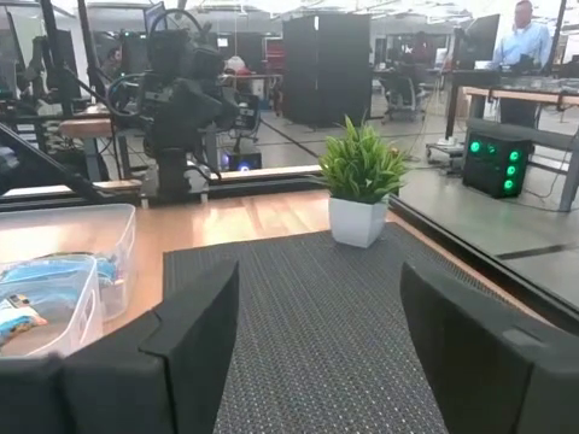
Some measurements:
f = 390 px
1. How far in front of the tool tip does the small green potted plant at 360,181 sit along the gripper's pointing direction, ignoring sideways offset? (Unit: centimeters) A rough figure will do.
40
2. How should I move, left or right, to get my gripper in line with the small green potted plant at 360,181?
right
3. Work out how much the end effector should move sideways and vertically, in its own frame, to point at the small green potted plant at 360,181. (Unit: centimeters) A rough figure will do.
8 to the right; 8 down
